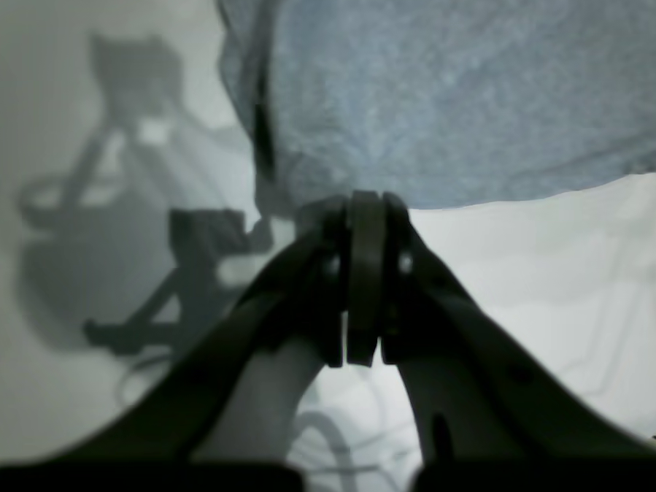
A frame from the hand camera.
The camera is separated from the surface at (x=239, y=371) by 7 centimeters.
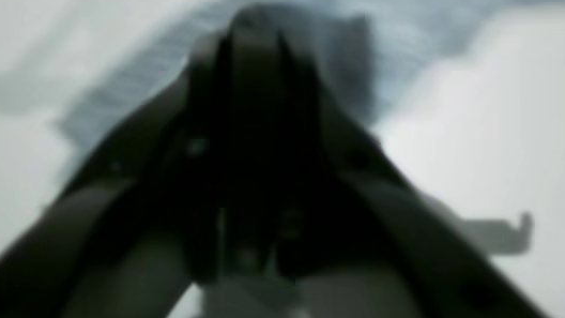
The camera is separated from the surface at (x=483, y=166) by 21 centimeters.
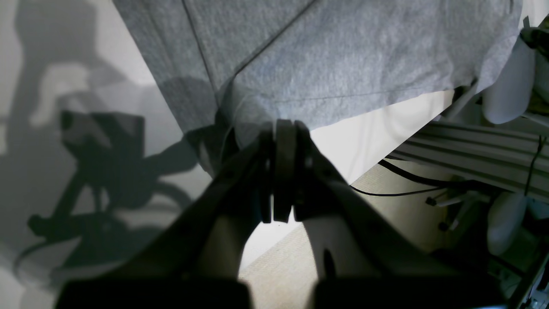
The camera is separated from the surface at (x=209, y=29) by 17 centimeters.
